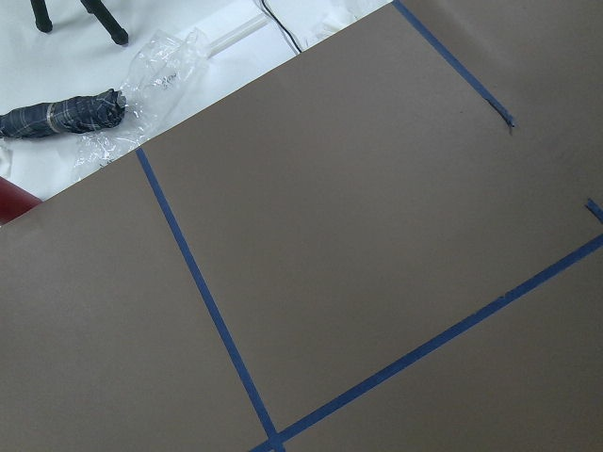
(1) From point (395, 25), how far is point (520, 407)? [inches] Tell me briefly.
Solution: The segment joining point (395, 25) and point (520, 407) has a length of 18.7 in.
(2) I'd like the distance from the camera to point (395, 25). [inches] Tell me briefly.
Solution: From where the picture was taken, point (395, 25) is about 22.9 in away.
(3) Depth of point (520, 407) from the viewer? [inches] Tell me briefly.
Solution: The z-distance from the camera to point (520, 407) is 15.9 in.
